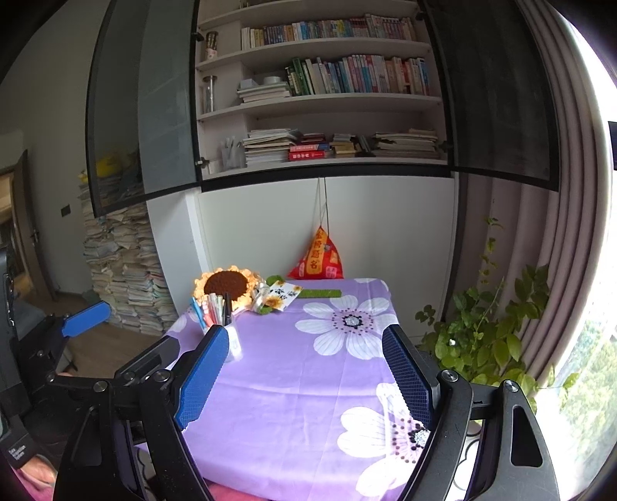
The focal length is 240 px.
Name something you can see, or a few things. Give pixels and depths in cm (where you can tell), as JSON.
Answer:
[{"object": "pens", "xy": [212, 308], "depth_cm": 44.8}, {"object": "cup", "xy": [233, 347]}]

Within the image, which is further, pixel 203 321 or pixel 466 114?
pixel 466 114

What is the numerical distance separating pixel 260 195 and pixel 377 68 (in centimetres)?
76.5

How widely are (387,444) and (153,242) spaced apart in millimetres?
1221

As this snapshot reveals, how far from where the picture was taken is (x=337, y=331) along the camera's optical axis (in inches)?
20.47

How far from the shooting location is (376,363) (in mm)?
416

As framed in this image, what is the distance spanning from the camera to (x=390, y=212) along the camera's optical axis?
84.4 centimetres

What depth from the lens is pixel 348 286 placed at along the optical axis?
0.696 meters

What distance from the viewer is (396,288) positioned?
965mm

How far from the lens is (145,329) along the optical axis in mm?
1285

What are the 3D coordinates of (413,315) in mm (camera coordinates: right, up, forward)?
(496, -243, 1011)

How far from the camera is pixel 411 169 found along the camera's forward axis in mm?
789

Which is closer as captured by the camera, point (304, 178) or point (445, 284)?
point (304, 178)

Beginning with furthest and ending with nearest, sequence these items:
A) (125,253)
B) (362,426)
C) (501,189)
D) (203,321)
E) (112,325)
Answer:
(112,325)
(125,253)
(501,189)
(203,321)
(362,426)

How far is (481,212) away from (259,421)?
0.942 metres

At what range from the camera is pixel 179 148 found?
29.54 inches

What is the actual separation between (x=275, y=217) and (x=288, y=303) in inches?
16.09

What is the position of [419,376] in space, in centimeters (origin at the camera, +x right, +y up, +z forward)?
(4.5, -4.5, 7.9)
